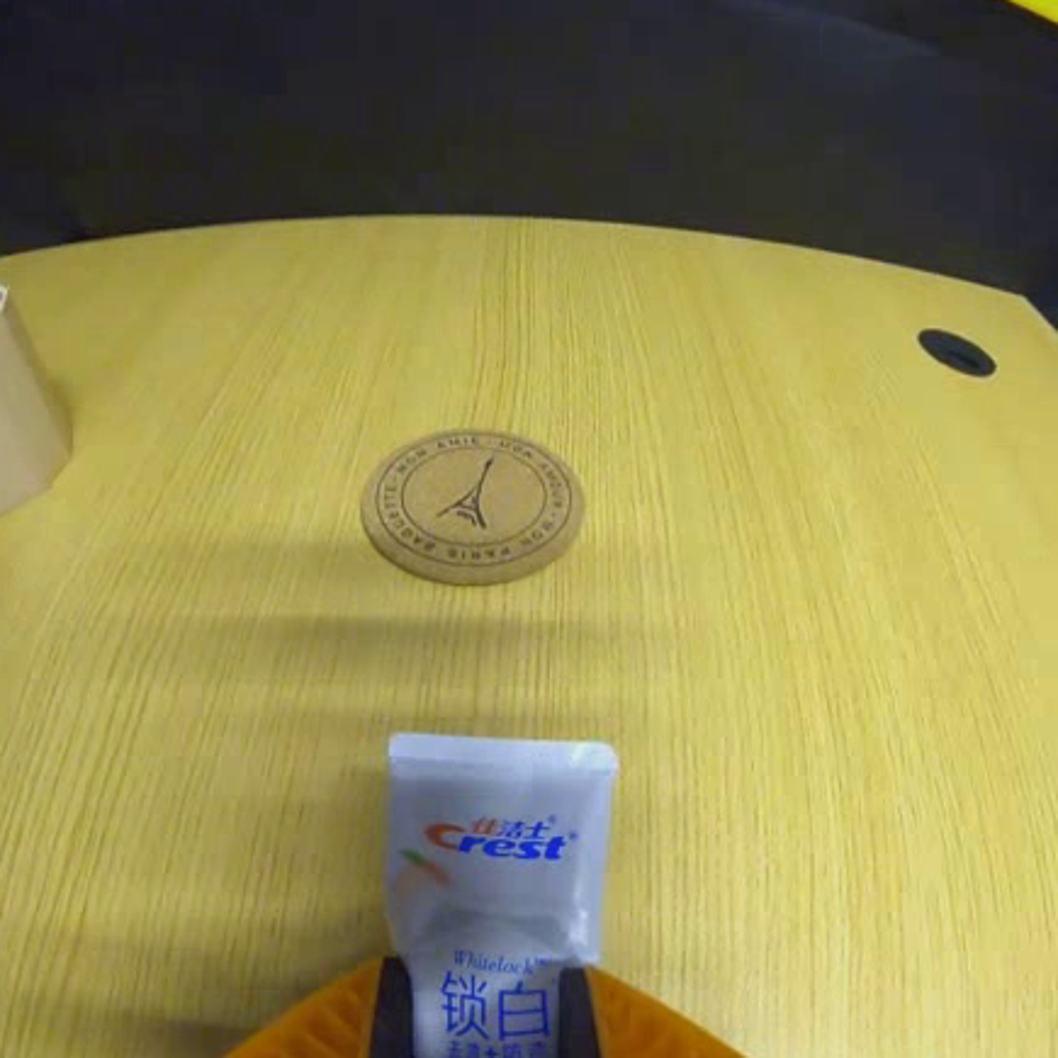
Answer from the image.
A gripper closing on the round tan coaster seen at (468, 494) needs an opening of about 9.5 cm.
